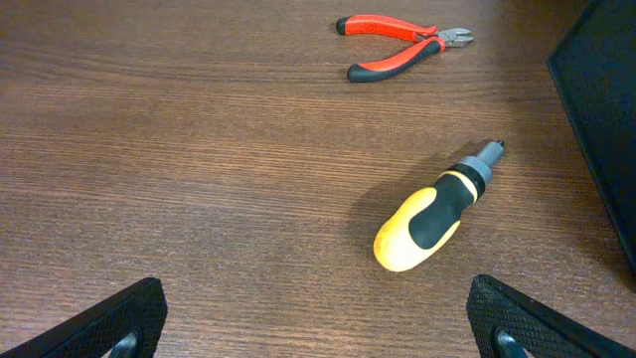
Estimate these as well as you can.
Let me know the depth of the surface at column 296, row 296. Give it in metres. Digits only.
0.18
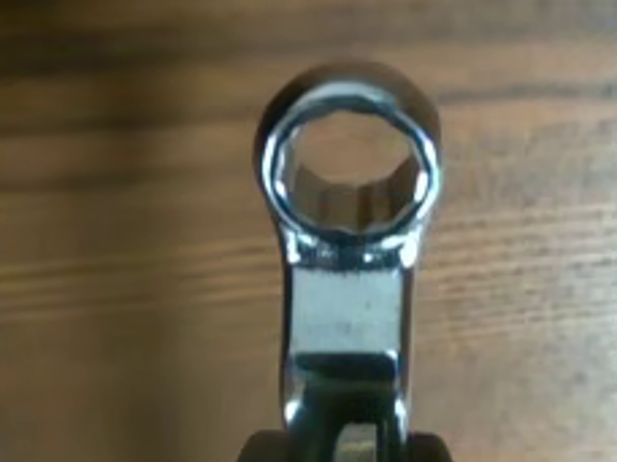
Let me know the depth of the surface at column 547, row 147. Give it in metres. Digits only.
0.13
